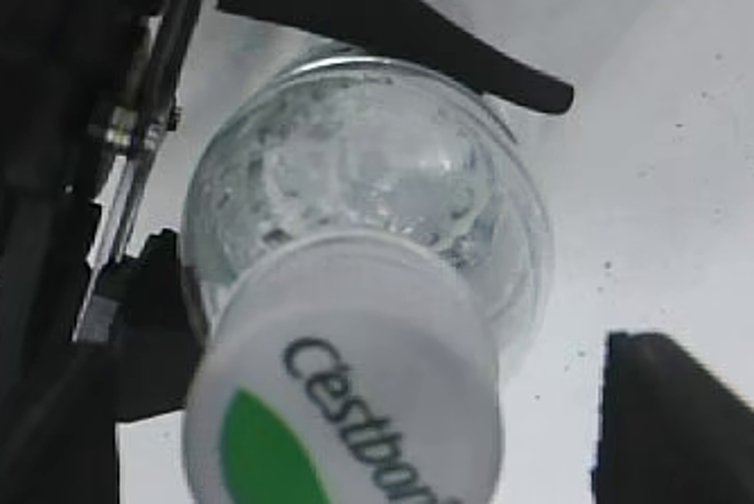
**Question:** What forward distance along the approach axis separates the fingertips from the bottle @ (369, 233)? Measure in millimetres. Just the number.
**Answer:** 13

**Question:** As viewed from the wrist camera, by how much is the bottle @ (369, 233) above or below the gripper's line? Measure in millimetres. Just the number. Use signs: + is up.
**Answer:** 17

